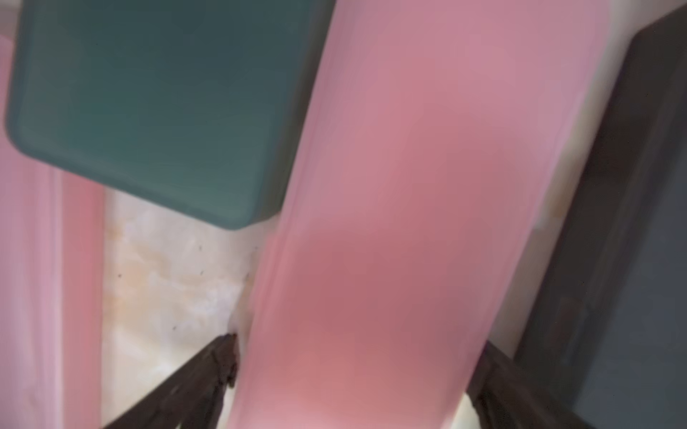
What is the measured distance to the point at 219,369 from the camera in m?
0.087

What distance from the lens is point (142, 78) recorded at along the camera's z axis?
0.062 m

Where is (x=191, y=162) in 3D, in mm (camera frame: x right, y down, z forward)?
(-42, -13, 65)

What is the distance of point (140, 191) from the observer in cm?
6.5

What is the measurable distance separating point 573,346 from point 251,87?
11.9 centimetres

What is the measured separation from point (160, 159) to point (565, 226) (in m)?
0.134

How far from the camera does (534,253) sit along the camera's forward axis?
91 mm

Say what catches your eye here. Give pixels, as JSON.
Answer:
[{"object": "pale pink pencil case", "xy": [390, 223]}]

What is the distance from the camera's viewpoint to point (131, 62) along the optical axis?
61 mm

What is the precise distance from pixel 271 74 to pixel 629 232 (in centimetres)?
10.9

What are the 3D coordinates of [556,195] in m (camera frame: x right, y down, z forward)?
(0.077, -0.006, 0.088)

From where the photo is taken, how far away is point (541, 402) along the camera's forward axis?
6.3 cm

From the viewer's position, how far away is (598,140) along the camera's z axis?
3.31 inches

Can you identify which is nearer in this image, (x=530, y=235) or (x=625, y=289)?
(x=625, y=289)

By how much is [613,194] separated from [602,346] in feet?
0.142

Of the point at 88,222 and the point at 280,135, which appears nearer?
the point at 280,135

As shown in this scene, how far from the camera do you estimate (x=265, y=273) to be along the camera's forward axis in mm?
92
